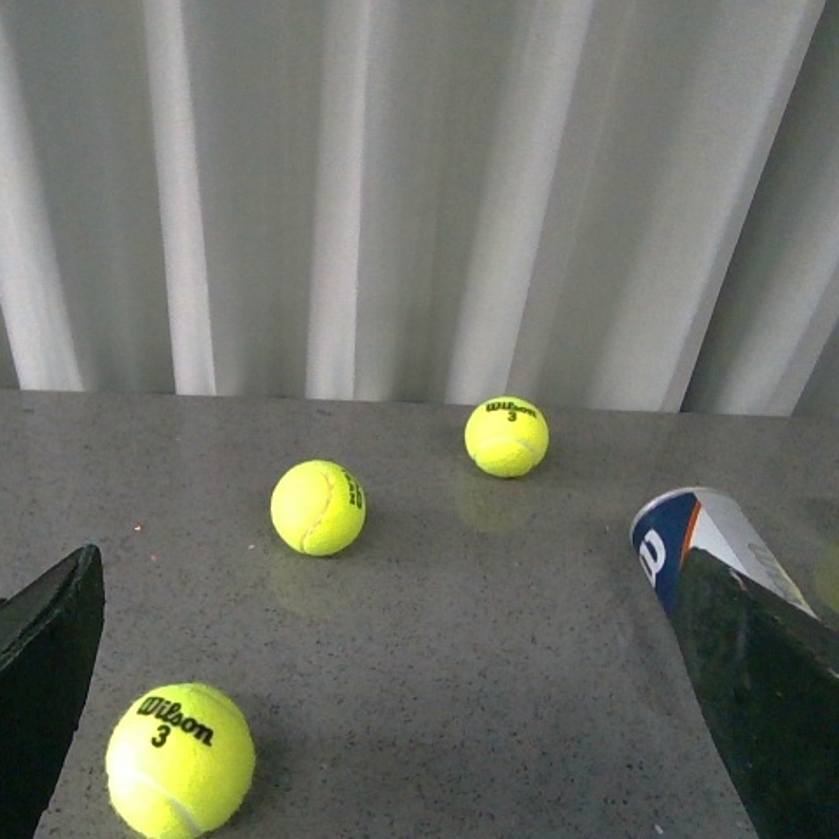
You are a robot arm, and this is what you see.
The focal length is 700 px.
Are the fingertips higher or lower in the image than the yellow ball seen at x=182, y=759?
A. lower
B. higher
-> B
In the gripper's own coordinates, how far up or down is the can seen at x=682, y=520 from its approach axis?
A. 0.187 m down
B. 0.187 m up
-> A
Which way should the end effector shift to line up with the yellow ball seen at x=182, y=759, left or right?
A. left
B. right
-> A
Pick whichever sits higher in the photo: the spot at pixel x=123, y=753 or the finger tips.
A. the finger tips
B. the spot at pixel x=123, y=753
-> A
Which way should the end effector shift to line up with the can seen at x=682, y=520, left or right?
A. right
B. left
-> A
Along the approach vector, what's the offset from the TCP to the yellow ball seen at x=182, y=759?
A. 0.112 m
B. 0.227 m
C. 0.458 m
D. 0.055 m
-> A
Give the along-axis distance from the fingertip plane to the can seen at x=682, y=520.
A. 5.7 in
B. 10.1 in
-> B
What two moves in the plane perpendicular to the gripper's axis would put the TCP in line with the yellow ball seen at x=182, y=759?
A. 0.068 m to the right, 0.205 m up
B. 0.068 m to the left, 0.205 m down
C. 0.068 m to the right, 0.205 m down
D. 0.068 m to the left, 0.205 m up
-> B
